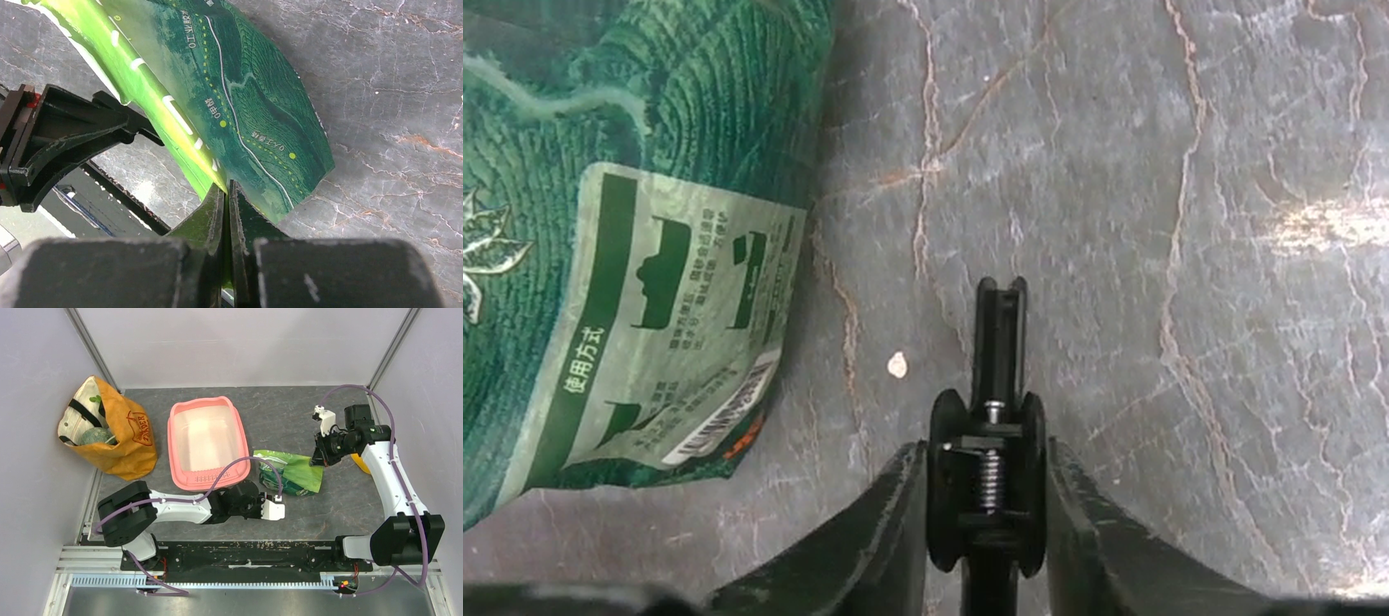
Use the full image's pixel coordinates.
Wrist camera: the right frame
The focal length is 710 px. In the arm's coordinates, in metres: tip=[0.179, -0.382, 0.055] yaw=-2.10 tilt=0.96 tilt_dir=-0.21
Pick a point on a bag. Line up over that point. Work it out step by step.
Bag: pixel (487, 255)
Spot straight below the gripper: (989, 460)
Gap right in the picture ≈ -0.070 m
Gap up in the picture ≈ 0.038 m
Picture right, in the arm's axes = (cos(yaw), sin(yaw)) = (cos(-2.10), sin(-2.10)) = (-0.505, -0.863)
Picture up, in the arm's axes = (-sin(yaw), cos(yaw)) = (0.863, -0.505)
Move = gap right · picture right + gap up · picture up = -0.070 · (-0.505, -0.863) + 0.038 · (0.863, -0.505) = (0.068, 0.041) m
Target = tip + move = (0.179, -0.382) + (0.068, 0.041) = (0.247, -0.341) m
Length of the move = √(0.068² + 0.041²) = 0.079 m
Lined up before the move (within 0.02 m)? 0.079 ≥ 0.02, so no
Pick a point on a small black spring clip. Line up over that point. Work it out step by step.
Small black spring clip: pixel (998, 347)
Spot straight below the gripper: (989, 460)
Gap right in the picture ≈ -0.001 m
Gap up in the picture ≈ 0.024 m
Picture right, in the arm's axes = (cos(yaw), sin(yaw)) = (cos(-2.10), sin(-2.10)) = (-0.505, -0.863)
Picture up, in the arm's axes = (-sin(yaw), cos(yaw)) = (0.863, -0.505)
Move = gap right · picture right + gap up · picture up = -0.001 · (-0.505, -0.863) + 0.024 · (0.863, -0.505) = (0.021, -0.011) m
Target = tip + move = (0.179, -0.382) + (0.021, -0.011) = (0.200, -0.393) m
Length of the move = √(0.021² + (-0.011)²) = 0.024 m
Lined up before the move (within 0.02 m)? 0.024 ≥ 0.02, so no
